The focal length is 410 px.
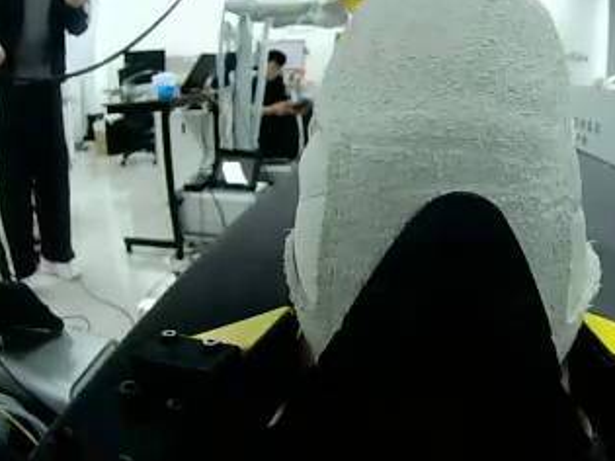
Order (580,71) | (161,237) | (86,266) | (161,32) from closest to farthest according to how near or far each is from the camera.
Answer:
(86,266) → (161,237) → (580,71) → (161,32)

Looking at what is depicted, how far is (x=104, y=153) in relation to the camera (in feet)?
14.687

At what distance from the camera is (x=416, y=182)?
73 mm

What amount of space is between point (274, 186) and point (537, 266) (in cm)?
31.9

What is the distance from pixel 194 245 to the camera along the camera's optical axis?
81.29 inches

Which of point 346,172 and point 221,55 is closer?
point 346,172

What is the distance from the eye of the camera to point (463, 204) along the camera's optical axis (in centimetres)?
6.9

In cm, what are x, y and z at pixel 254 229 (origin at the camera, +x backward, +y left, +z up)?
(-27.8, 3.6, 0.0)

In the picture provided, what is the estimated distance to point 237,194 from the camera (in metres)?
1.941

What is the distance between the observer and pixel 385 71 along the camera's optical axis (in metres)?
0.076

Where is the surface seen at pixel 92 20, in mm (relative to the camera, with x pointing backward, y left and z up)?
(-4577, 3150, 2557)

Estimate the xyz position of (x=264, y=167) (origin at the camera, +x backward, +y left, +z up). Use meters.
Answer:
(-2.414, 0.259, 0.362)

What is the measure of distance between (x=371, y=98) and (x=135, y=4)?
19.627 ft

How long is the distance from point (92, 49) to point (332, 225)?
19.775ft

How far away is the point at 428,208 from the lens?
7.1 centimetres

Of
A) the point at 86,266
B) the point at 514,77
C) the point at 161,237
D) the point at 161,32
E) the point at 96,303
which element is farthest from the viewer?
the point at 161,32

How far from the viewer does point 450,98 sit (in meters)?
0.071

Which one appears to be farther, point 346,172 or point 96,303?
point 96,303

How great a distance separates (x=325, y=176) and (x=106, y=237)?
99.48 inches

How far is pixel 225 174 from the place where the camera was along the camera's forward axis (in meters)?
2.025

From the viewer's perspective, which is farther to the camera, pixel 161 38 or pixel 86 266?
pixel 161 38

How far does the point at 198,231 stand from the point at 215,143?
1.738 feet

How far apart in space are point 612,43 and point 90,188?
584.9 cm
